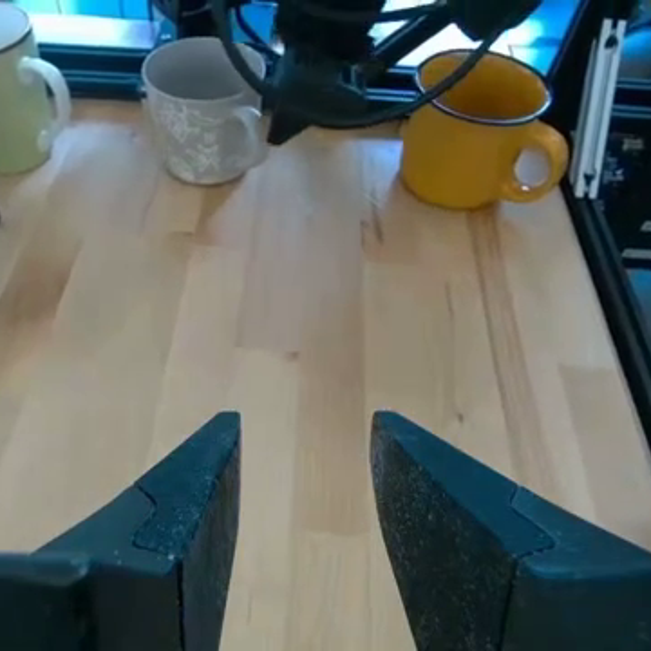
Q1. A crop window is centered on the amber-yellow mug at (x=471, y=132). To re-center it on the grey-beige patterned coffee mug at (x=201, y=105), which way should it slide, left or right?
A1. left

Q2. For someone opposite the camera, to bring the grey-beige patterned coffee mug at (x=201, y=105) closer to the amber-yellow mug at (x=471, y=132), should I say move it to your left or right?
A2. left

